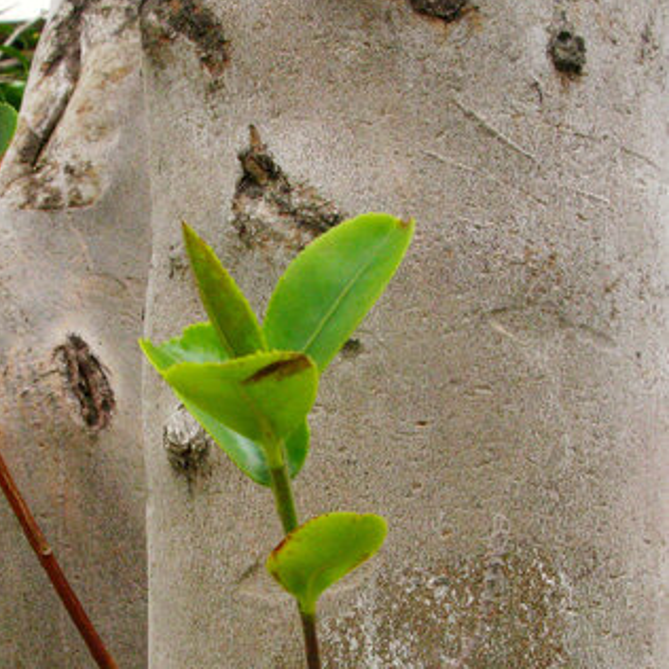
**Question:** Seen from the camera, which is farther off, the surface at (320,214) or the dark green leaf at (335,284)?
**Answer:** surface at (320,214)

**Question:** Seen from the camera, which is farther off, the surface at (75,314) or the surface at (644,341)?
**Answer:** surface at (75,314)

**Question:** How far away does the surface at (631,435) sit from the point where this was shot (centimetres)? A rough figure will do.
**Answer:** 59

**Question:** The surface at (644,341) and the dark green leaf at (335,284): distance (centimetres)? A rough figure will do.
**Answer:** 19

